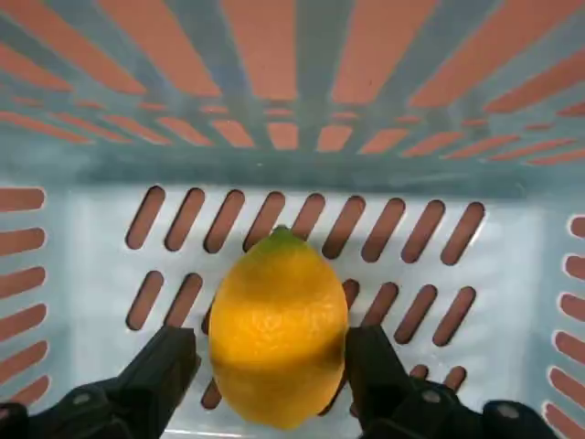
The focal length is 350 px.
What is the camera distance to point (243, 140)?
0.149 meters

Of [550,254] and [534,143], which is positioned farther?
[550,254]

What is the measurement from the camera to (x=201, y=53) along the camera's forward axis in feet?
0.222

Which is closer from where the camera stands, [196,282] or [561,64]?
[561,64]

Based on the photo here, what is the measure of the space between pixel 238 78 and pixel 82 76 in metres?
0.037

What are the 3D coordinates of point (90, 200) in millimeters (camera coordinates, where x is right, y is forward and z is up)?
(-111, 190, 12)

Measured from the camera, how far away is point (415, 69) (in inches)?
2.76

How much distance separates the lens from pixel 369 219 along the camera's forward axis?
0.635 feet

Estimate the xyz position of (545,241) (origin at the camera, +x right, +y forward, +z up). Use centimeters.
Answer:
(13.2, 18.5, -1.0)

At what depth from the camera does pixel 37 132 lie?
0.144 meters

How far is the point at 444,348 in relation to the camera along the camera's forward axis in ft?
0.656

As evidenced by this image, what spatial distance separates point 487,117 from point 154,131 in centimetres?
11.7

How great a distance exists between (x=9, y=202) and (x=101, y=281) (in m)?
0.061

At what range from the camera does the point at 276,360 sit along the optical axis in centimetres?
13.8

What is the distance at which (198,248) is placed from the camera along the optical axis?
19.6 centimetres

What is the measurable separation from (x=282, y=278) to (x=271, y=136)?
57 millimetres

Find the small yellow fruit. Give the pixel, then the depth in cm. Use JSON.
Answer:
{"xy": [278, 329], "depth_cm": 13.8}

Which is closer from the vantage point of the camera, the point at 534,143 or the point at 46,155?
the point at 534,143
